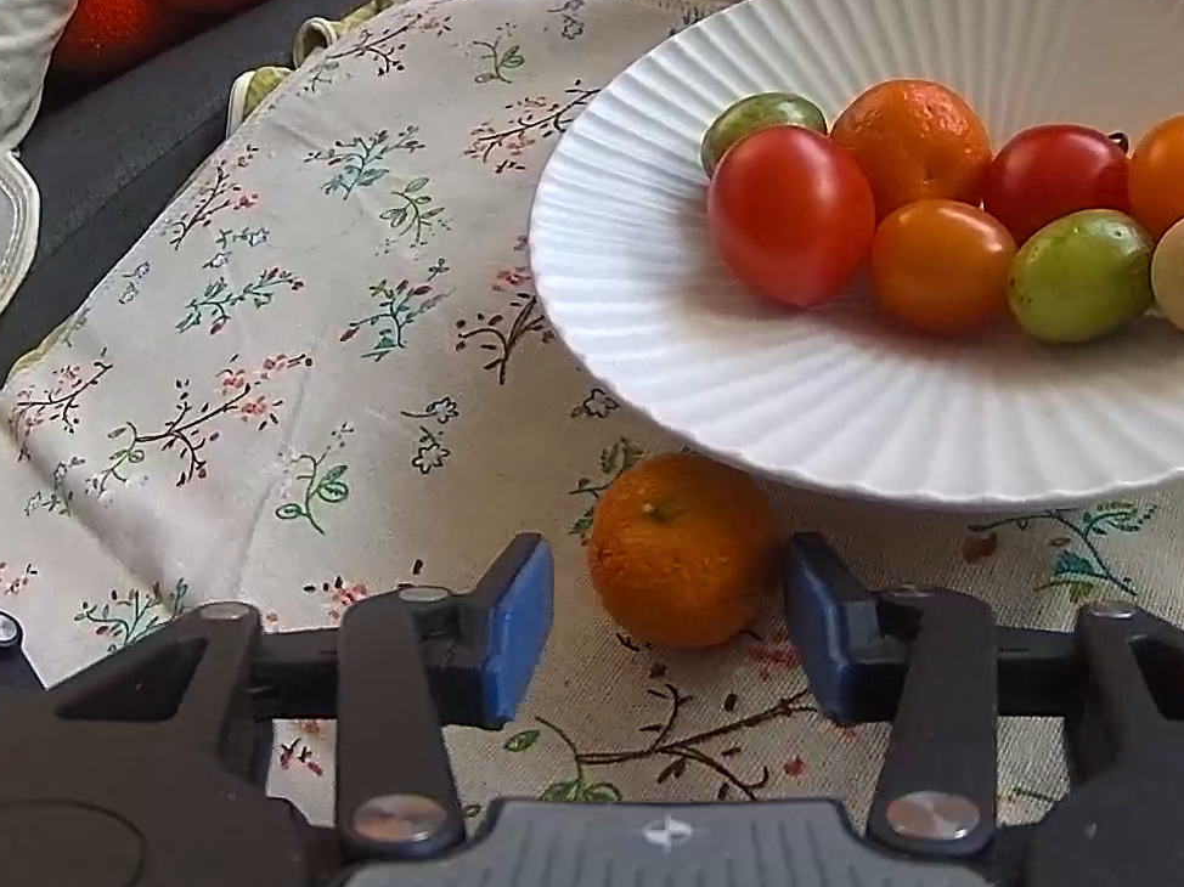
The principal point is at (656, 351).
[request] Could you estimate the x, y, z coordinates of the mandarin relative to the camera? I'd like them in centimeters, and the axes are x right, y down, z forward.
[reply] [0.4, 3.4, 14.3]
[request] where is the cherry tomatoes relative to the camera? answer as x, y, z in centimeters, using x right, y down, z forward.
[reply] [2.8, -2.4, 19.2]
